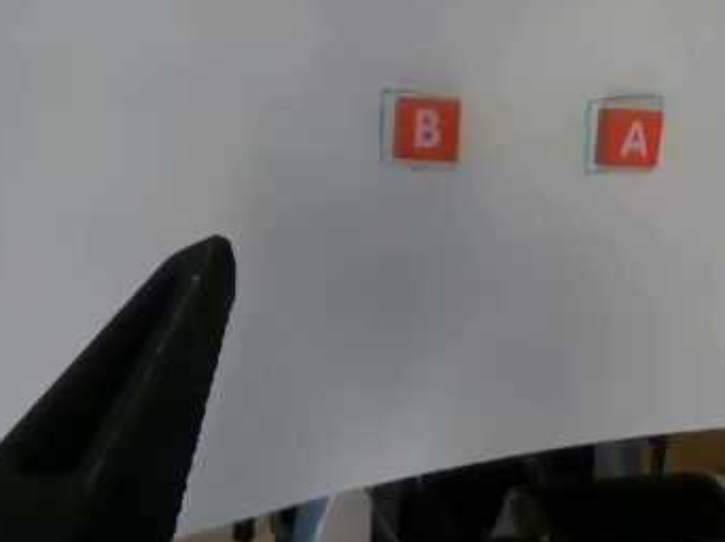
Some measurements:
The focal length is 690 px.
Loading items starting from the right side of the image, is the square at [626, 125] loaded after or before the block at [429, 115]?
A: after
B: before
B

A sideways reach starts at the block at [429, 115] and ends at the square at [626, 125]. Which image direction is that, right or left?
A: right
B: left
A

